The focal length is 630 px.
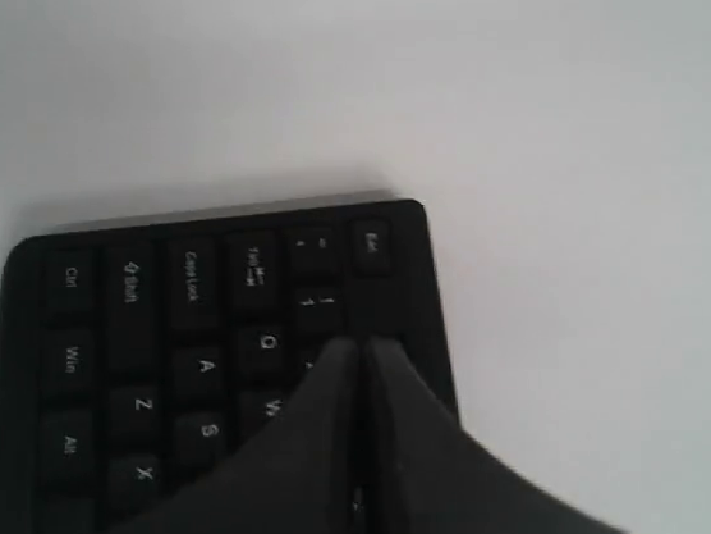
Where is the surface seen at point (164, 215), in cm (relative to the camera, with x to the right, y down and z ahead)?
(-6.7, -1.8, 22.1)

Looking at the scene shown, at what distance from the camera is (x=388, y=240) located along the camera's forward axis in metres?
0.201

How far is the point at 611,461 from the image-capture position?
0.675 ft

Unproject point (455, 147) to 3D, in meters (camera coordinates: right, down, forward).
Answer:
(0.037, -0.044, 0.230)

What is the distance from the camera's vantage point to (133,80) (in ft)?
0.767

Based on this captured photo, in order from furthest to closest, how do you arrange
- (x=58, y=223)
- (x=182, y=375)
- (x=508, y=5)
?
(x=508, y=5)
(x=58, y=223)
(x=182, y=375)

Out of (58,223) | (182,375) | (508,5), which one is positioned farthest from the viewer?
(508,5)

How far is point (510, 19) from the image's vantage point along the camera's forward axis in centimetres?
24.2

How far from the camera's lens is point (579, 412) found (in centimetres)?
20.9

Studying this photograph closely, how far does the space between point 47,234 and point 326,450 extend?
0.163 metres

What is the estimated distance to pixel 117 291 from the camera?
19.5 cm

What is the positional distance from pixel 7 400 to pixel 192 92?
0.395 feet

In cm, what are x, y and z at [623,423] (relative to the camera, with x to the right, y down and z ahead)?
(8.7, 5.0, 20.9)

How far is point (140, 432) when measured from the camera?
18.5cm

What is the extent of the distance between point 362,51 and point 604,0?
98 mm

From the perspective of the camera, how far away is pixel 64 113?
0.230 metres

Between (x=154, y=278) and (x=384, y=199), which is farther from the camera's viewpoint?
(x=384, y=199)

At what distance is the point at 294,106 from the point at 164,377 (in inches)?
4.22

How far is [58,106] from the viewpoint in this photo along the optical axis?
231mm

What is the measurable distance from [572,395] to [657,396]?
1.10 inches

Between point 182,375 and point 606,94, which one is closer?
point 182,375

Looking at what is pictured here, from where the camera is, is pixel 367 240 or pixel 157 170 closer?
pixel 367 240

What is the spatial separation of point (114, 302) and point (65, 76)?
97 mm
